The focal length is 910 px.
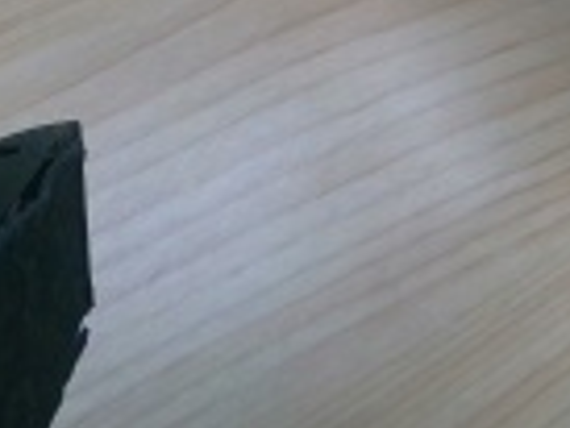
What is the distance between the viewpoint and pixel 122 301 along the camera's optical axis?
0.519 feet

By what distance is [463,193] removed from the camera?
7.00 inches

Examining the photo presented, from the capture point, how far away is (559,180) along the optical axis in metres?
0.182

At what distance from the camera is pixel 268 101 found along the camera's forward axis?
18.2 centimetres

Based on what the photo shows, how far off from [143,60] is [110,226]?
3.8 centimetres

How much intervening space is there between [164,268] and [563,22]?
0.108 metres

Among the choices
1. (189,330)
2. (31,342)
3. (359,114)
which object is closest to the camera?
(31,342)

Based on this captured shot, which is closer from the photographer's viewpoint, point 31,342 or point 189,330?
point 31,342

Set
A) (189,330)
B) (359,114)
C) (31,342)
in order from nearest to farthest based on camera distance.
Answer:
(31,342) → (189,330) → (359,114)

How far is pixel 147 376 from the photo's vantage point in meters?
0.152

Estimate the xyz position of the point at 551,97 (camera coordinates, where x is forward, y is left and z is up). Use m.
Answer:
(0.192, -0.057, 0.025)

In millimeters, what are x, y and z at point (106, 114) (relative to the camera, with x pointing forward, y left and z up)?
(175, 35, 20)

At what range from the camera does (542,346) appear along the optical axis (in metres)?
0.164

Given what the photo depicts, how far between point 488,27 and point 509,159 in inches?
1.37

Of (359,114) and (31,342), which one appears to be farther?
(359,114)

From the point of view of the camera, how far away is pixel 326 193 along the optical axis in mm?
174

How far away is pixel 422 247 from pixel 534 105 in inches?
1.75

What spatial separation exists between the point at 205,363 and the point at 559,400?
6.1 centimetres

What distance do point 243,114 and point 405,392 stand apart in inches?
2.45

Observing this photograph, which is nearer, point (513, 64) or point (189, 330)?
point (189, 330)

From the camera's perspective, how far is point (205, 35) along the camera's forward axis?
0.616 ft

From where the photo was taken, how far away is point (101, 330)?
15.5 centimetres

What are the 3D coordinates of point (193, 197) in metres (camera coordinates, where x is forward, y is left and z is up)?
(0.170, 0.017, 0.003)
